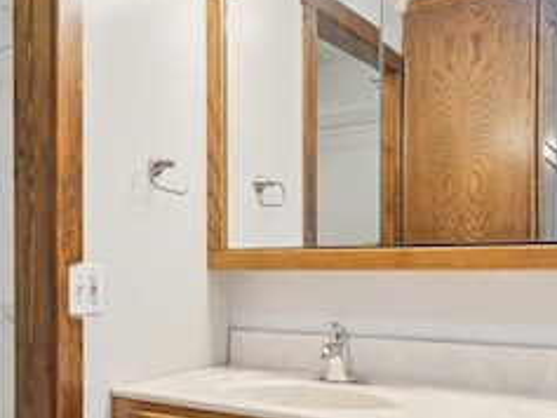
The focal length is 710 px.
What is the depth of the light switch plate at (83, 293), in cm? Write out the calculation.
Edge pixels: (85, 261), (84, 318)
Actual size ~ 13.4 cm
Size in pixels = sqrt((85 - 84)**2 + (318 - 261)**2) = 57 px
Distance from the camera = focal length * actual size / size in pixels = 710 * 13.4 / 57 = 166.9 cm
